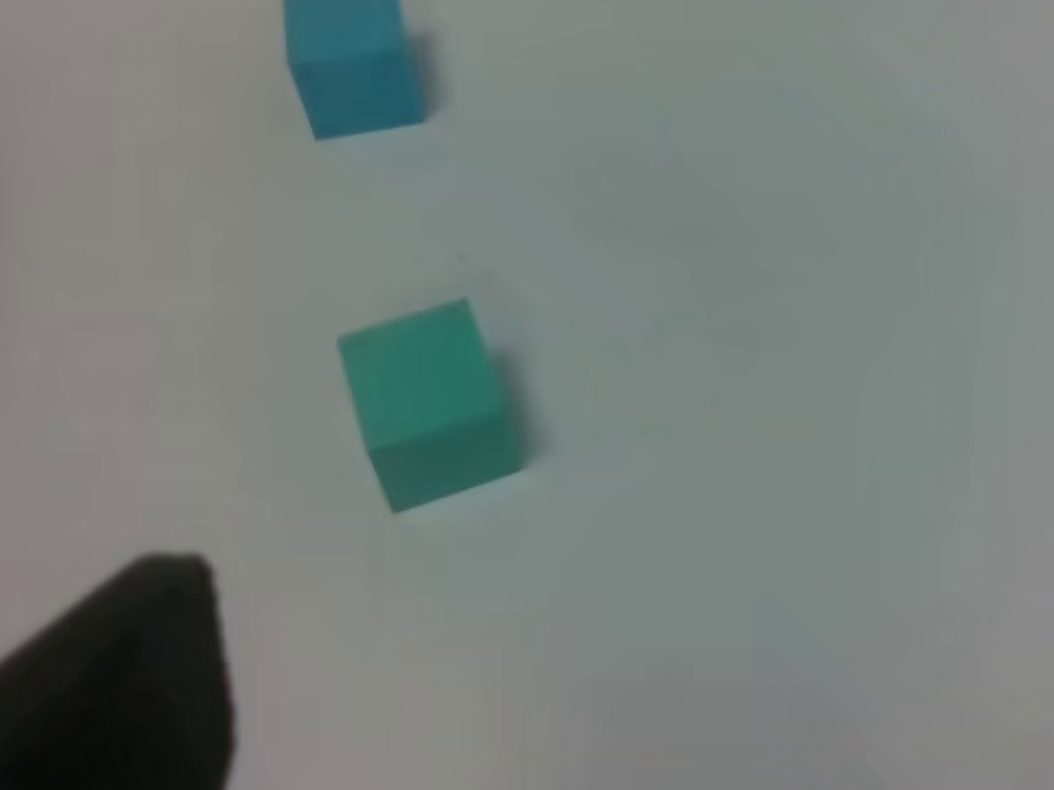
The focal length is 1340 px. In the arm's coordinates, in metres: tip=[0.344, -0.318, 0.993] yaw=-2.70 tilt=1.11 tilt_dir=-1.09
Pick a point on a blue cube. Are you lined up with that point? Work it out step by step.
Blue cube: pixel (350, 51)
Where the gripper would land if lowered straight down: below the picture
Offset right in the picture ≈ -0.098 m
Offset up in the picture ≈ 0.284 m
Picture right, in the arm's axes = (cos(yaw), sin(yaw)) = (cos(-2.70), sin(-2.70)) = (-0.904, -0.427)
Picture up, in the arm's axes = (-sin(yaw), cos(yaw)) = (0.427, -0.904)
Move = offset right × picture right + offset up × picture up = -0.098 × (-0.904, -0.427) + 0.284 × (0.427, -0.904) = (0.210, -0.215) m
New position = tip + move = (0.344, -0.318) + (0.210, -0.215) = (0.554, -0.533) m
Length of the move = √(0.210² + (-0.215)²) = 0.301 m
Lined up (within 0.02 m)? 0.301 ≥ 0.02, so no
